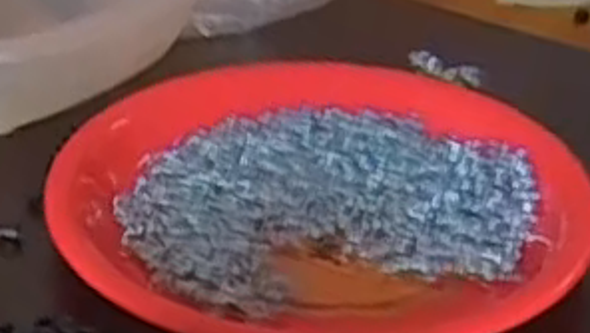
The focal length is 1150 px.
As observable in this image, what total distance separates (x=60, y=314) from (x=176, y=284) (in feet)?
0.16

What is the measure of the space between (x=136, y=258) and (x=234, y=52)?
239 millimetres

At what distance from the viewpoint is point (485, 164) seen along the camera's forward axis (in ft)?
1.79

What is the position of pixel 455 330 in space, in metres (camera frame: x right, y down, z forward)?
(0.059, 0.061, 0.431)

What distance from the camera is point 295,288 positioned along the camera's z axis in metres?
0.47

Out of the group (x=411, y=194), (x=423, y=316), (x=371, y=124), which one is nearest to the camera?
(x=423, y=316)

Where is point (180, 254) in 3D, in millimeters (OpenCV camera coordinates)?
(-48, 37, 481)

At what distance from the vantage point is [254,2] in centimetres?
69.1

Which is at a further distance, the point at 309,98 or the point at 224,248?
the point at 309,98

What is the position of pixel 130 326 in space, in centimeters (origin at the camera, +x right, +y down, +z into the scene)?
(-6.1, 6.0, 42.5)

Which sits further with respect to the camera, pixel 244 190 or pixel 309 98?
pixel 309 98

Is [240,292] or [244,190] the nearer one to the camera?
[240,292]

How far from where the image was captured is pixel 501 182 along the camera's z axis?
1.741 ft

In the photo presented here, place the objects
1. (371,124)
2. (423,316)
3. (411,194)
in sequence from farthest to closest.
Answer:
(371,124) > (411,194) > (423,316)

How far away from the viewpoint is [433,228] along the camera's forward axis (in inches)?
19.86

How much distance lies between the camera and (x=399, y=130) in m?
0.57

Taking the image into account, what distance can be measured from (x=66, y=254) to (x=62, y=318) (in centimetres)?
2.6

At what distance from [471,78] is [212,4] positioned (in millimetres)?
162

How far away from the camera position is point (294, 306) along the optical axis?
18.11 inches

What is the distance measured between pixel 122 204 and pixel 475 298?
0.16 m

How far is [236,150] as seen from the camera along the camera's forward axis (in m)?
0.56

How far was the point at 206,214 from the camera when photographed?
19.92 inches

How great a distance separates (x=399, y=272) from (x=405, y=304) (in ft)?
0.08
